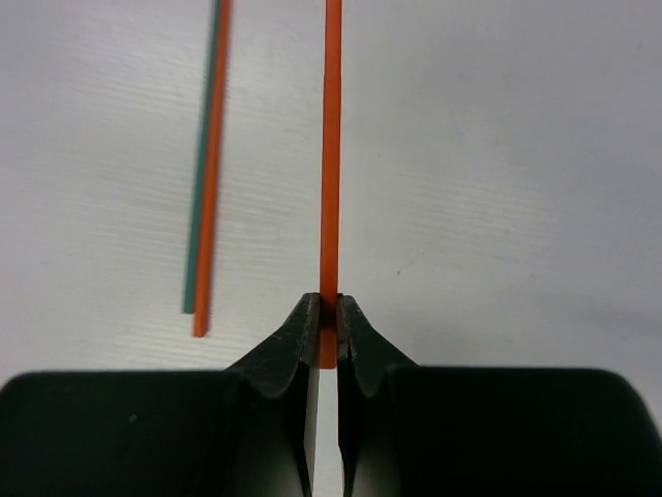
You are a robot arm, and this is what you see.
Checking pixel (657, 123) against pixel (262, 350), the one with less depth is pixel (262, 350).
The distance from the camera to pixel (585, 173) is twenty-four centimetres.
The segment joining pixel (585, 173) and pixel (549, 48) has a length of seven centimetres.
The scene depth at pixel (326, 413) is twenty-six centimetres.
In camera coordinates, pixel (506, 135) has a depth of twenty-four centimetres.
From where the picture was taken, pixel (549, 48) is about twenty-three centimetres away.
